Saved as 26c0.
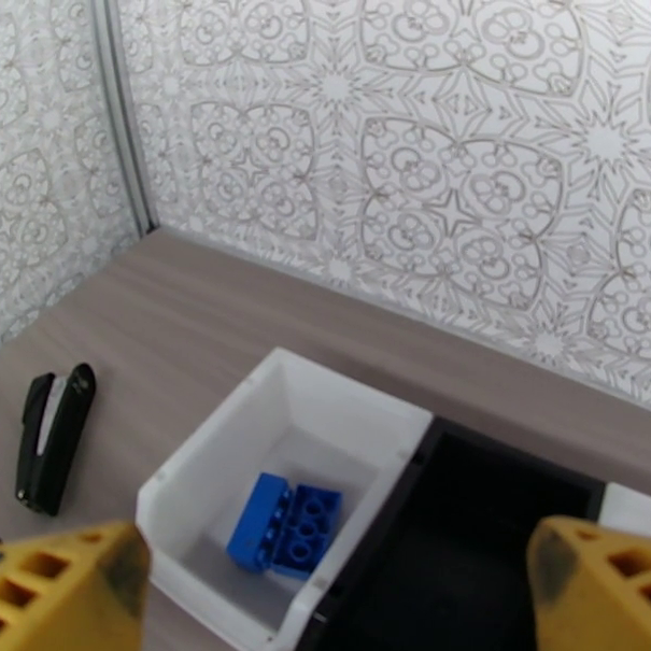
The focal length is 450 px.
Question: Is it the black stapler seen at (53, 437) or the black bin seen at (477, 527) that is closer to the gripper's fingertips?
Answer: The black bin.

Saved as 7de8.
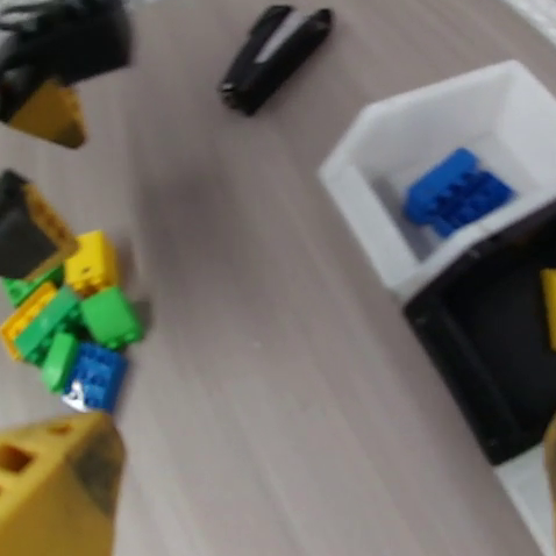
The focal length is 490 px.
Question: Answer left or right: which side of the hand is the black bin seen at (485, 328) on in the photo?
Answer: Right.

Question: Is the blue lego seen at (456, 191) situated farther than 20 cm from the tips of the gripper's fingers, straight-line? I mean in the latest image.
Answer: Yep.

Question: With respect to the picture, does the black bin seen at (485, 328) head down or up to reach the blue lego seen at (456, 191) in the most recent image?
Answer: Up.

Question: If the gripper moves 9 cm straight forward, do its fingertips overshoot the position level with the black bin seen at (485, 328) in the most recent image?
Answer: Nope.

